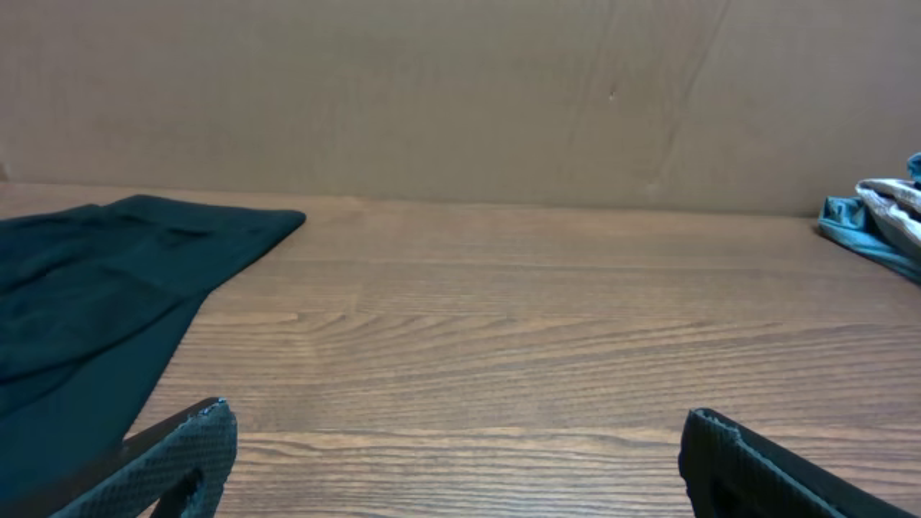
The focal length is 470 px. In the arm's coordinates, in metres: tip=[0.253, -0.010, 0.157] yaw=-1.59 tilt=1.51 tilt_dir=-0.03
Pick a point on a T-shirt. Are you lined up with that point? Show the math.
T-shirt: at (100, 288)
Spot straight below the gripper: below the image
Gap right in the image ≈ -0.280 m
Gap up in the image ≈ 0.247 m
Image right, in the arm's axes = (cos(yaw), sin(yaw)) = (cos(-1.59), sin(-1.59)) = (-0.019, -1.000)
Image up, in the arm's axes = (-sin(yaw), cos(yaw)) = (1.000, -0.019)
Move = gap right × image right + gap up × image up = -0.280 × (-0.019, -1.000) + 0.247 × (1.000, -0.019) = (0.252, 0.275) m
New position = tip + move = (0.253, -0.010) + (0.252, 0.275) = (0.505, 0.265) m
Length of the move = √(0.252² + 0.275²) = 0.373 m
Lined up (within 0.02 m)? 0.373 ≥ 0.02, so no
